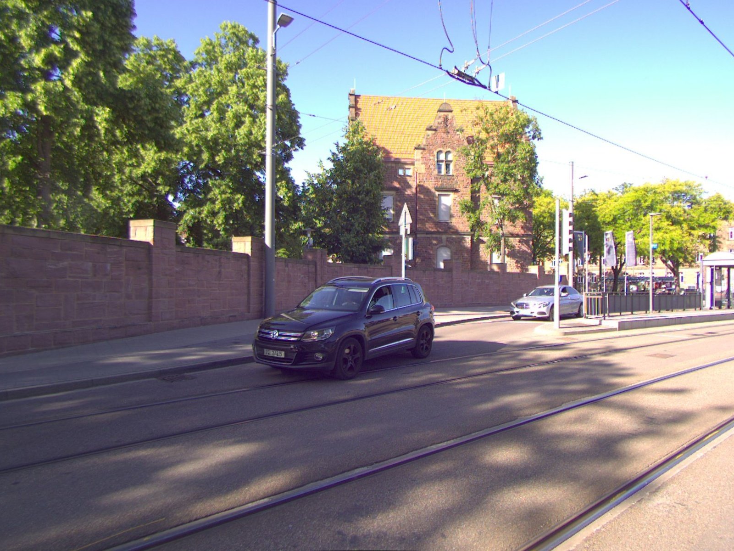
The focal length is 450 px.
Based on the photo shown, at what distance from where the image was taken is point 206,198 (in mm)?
30620

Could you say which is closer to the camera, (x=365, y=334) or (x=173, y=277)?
(x=365, y=334)

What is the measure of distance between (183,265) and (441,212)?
1290 inches

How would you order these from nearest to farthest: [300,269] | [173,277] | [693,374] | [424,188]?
[693,374] → [173,277] → [300,269] → [424,188]

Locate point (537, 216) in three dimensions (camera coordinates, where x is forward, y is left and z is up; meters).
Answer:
(59.91, -22.65, 7.54)

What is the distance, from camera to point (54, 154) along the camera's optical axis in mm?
17668

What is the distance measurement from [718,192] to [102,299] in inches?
2198

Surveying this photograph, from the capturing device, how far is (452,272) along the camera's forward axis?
1027 inches

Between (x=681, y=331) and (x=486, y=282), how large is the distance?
47.6 feet

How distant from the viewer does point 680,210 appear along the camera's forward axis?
4695 centimetres

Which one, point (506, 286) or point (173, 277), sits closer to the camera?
point (173, 277)

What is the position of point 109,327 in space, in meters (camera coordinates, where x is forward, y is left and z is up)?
(10.09, 5.73, -1.12)

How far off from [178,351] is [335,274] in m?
12.1

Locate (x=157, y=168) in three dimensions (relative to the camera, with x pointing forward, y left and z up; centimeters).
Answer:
(3286, 1515, 744)

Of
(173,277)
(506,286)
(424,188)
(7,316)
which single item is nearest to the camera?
(7,316)

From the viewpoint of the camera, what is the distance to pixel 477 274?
27.9 meters

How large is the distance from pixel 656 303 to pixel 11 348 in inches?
990

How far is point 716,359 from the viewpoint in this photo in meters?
9.05

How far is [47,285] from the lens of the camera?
892cm

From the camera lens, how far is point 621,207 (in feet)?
173

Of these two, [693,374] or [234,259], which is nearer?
[693,374]

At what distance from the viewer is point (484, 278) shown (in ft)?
92.9

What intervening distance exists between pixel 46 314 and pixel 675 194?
5842 centimetres
